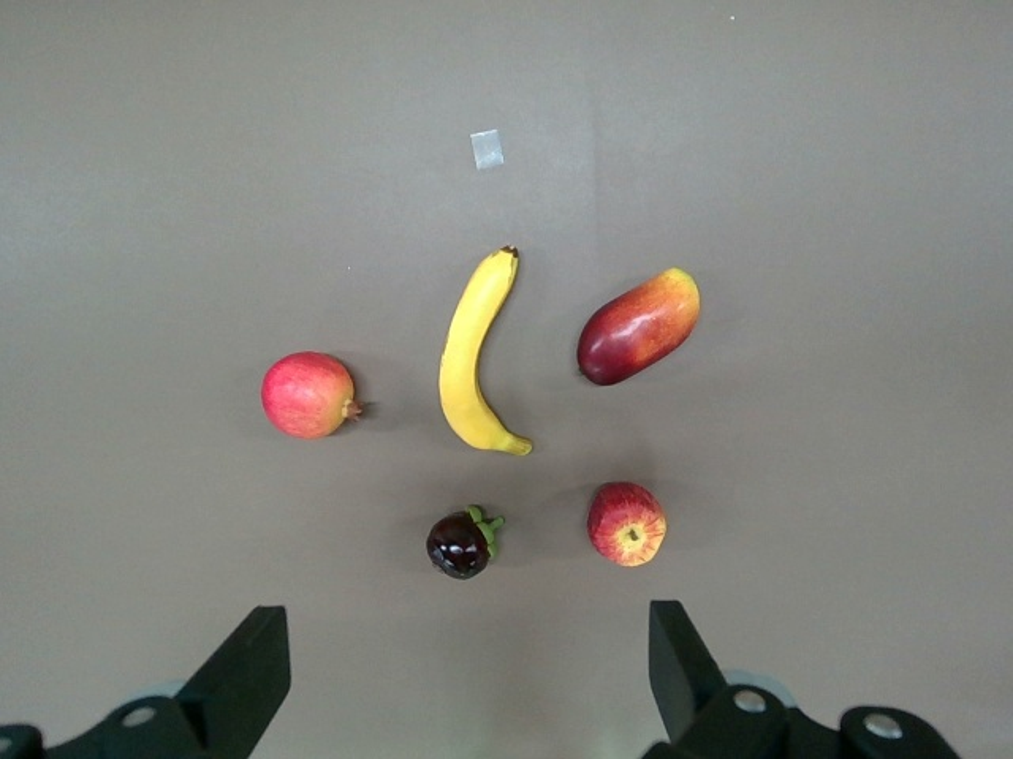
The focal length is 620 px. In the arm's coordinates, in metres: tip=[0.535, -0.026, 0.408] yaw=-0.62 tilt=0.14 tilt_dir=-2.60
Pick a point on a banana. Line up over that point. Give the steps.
Banana: pixel (469, 415)
Going straight down, the gripper lands at: (525, 357)
Error right in the picture ≈ -0.048 m
Error up in the picture ≈ -0.046 m
Picture right, in the arm's axes = (cos(yaw), sin(yaw)) = (cos(-0.62), sin(-0.62)) = (0.814, -0.581)
Picture up, in the arm's axes = (-sin(yaw), cos(yaw)) = (0.581, 0.814)
Move = error right · picture right + error up · picture up = -0.048 · (0.814, -0.581) + (-0.046) · (0.581, 0.814) = (-0.066, -0.010) m
Goal = tip + move = (0.535, -0.026) + (-0.066, -0.010) = (0.469, -0.036) m
Length of the move = √((-0.066)² + (-0.010)²) = 0.067 m
Lined up to begin with (within 0.02 m)? 0.067 ≥ 0.02, so no
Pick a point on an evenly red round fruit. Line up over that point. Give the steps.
Evenly red round fruit: pixel (307, 391)
Going straight down, the gripper lands at: (525, 357)
Error right in the picture ≈ -0.181 m
Error up in the picture ≈ -0.016 m
Picture right, in the arm's axes = (cos(yaw), sin(yaw)) = (cos(-0.62), sin(-0.62)) = (0.814, -0.581)
Picture up, in the arm's axes = (-sin(yaw), cos(yaw)) = (0.581, 0.814)
Move = error right · picture right + error up · picture up = -0.181 · (0.814, -0.581) + (-0.016) · (0.581, 0.814) = (-0.157, 0.092) m
Goal = tip + move = (0.535, -0.026) + (-0.157, 0.092) = (0.378, 0.066) m
Length of the move = √((-0.157)² + 0.092²) = 0.182 m
Lined up to begin with (within 0.02 m)? 0.182 ≥ 0.02, so no
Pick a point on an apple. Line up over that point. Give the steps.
Apple: pixel (627, 525)
Going straight down, the gripper lands at: (525, 357)
Error right in the picture ≈ 0.090 m
Error up in the picture ≈ -0.138 m
Picture right, in the arm's axes = (cos(yaw), sin(yaw)) = (cos(-0.62), sin(-0.62)) = (0.814, -0.581)
Picture up, in the arm's axes = (-sin(yaw), cos(yaw)) = (0.581, 0.814)
Move = error right · picture right + error up · picture up = 0.090 · (0.814, -0.581) + (-0.138) · (0.581, 0.814) = (-0.007, -0.165) m
Goal = tip + move = (0.535, -0.026) + (-0.007, -0.165) = (0.528, -0.191) m
Length of the move = √((-0.007)² + (-0.165)²) = 0.165 m
Lined up to begin with (within 0.02 m)? 0.165 ≥ 0.02, so no
